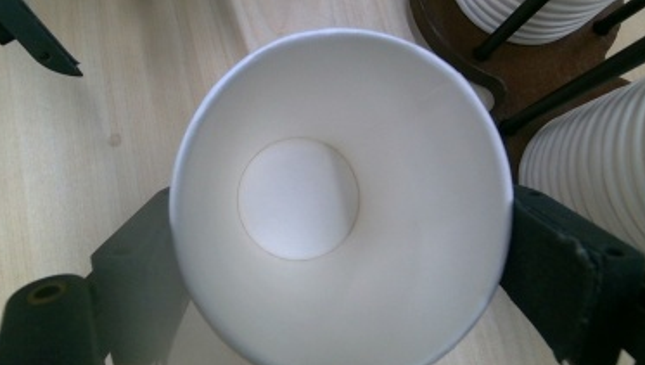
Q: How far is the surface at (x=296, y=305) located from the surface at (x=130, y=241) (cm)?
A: That's roughly 4.7 cm.
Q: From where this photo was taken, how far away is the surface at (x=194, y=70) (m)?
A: Maybe 0.179 m.
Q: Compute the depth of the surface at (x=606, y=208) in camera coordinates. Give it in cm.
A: The surface at (x=606, y=208) sits about 12.7 cm away.
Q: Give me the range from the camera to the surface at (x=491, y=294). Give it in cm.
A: It's 8.1 cm away.
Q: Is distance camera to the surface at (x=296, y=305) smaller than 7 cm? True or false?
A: false
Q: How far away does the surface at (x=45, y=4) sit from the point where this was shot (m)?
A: 0.179 m or so.
